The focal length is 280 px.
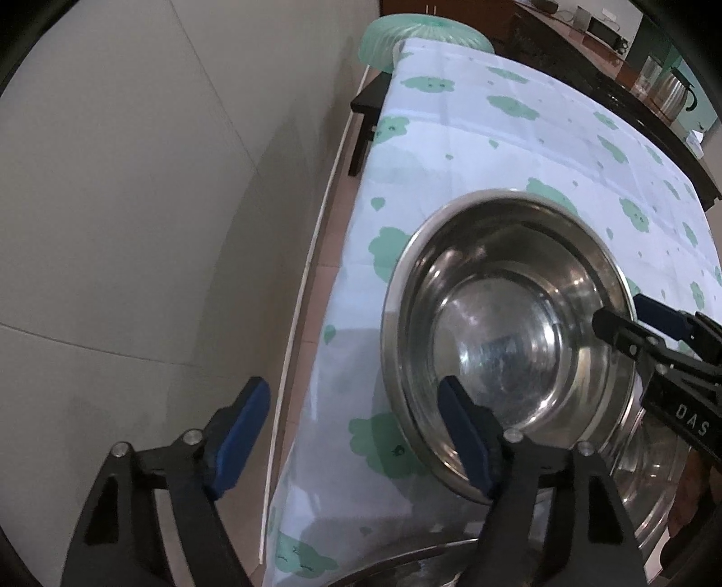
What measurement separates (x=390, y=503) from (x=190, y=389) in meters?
0.378

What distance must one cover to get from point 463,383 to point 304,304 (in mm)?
816

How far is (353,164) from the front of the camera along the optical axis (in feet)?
3.647

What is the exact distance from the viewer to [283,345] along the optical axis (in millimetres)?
801

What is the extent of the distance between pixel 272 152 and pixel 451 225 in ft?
1.774

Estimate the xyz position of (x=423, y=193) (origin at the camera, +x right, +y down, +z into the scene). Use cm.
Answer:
(5.7, -9.2, 20.4)

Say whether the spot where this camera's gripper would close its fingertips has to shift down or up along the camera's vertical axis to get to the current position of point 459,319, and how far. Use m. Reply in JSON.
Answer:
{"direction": "up", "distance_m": 0.028}

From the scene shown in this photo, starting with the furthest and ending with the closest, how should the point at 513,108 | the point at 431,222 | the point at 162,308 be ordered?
the point at 162,308
the point at 513,108
the point at 431,222

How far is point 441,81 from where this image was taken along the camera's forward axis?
0.807 feet

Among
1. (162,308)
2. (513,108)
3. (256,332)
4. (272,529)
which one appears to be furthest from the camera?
(256,332)

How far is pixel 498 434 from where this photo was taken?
7.3 cm

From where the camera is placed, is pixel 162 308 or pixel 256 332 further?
pixel 256 332

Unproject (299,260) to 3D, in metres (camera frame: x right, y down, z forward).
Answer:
(-0.167, -0.150, 0.841)

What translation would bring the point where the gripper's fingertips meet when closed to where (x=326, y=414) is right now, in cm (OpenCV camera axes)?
(-1.7, 3.4, 4.0)

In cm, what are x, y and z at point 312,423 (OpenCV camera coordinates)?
(-2.7, 7.6, 17.0)

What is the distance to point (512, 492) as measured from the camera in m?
0.049

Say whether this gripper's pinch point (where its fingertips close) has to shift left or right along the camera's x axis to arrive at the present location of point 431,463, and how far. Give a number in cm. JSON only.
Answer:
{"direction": "right", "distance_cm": 3.5}

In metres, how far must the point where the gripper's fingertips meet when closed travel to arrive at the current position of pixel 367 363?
0.047

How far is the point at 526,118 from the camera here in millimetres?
225

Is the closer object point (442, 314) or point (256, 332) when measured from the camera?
point (442, 314)

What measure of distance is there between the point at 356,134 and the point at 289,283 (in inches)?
35.72

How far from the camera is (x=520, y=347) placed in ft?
0.543

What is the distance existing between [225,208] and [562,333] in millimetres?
490

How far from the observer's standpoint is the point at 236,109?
35.1 centimetres

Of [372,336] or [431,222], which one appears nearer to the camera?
[431,222]

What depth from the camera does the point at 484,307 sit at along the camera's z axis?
17.1 cm

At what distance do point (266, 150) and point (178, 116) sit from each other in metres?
0.268
